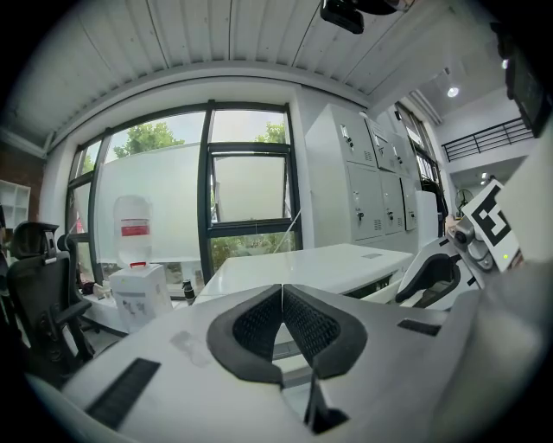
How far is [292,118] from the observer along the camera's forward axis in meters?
1.271

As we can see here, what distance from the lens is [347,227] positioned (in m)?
0.664

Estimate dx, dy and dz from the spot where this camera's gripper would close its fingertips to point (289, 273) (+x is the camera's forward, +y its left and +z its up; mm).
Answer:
(107, -9, -38)

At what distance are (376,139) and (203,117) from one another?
5.716 feet

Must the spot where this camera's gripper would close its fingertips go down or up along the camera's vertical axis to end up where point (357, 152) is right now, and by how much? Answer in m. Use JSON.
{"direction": "up", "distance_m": 0.475}

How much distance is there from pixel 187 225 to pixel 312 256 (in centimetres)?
123.4

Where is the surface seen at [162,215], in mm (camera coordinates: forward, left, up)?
(1026, 1145, 51)

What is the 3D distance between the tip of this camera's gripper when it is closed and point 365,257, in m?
0.236

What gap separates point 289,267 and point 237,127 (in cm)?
160.2

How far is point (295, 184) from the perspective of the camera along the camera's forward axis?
129.8 centimetres

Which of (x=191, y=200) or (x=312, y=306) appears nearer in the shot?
(x=312, y=306)

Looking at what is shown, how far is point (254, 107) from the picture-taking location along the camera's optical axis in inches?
50.17

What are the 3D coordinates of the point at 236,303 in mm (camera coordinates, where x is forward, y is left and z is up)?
(74, 28, -53)

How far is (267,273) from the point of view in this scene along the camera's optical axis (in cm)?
22.3

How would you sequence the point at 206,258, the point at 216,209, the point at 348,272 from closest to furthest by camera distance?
the point at 348,272, the point at 206,258, the point at 216,209

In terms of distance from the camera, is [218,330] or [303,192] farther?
[303,192]

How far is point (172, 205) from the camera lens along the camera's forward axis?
105.3 centimetres

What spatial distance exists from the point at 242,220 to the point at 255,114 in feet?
4.187

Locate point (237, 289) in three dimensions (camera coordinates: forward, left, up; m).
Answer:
(0.163, 0.059, -0.094)

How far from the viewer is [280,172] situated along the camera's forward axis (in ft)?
4.577

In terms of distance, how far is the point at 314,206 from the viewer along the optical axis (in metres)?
1.029

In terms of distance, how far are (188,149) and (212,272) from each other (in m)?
1.287

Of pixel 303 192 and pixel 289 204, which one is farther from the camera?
pixel 289 204

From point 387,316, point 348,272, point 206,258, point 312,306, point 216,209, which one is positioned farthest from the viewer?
point 216,209

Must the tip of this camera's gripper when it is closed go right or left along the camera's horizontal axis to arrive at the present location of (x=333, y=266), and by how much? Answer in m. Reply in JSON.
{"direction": "right", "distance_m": 0.095}

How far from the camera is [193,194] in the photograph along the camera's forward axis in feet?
3.624

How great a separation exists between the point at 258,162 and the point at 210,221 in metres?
0.787
